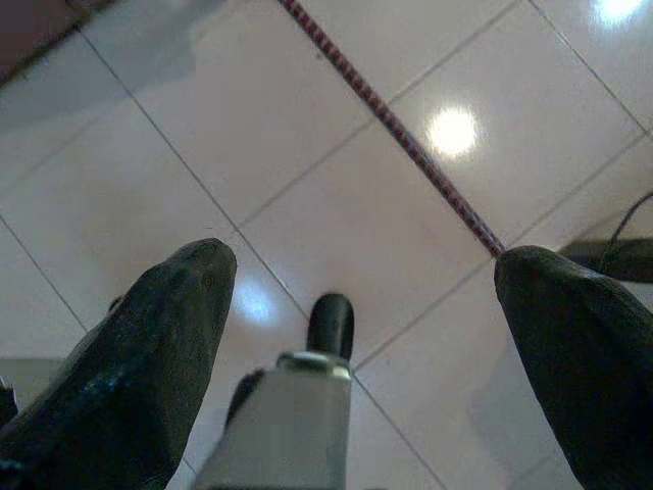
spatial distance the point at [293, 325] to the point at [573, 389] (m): 0.604
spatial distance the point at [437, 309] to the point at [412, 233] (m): 0.127
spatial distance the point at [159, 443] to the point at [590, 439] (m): 0.072
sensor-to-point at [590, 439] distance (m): 0.070
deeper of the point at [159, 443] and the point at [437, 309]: point at [437, 309]
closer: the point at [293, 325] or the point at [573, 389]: point at [573, 389]
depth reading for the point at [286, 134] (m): 0.672
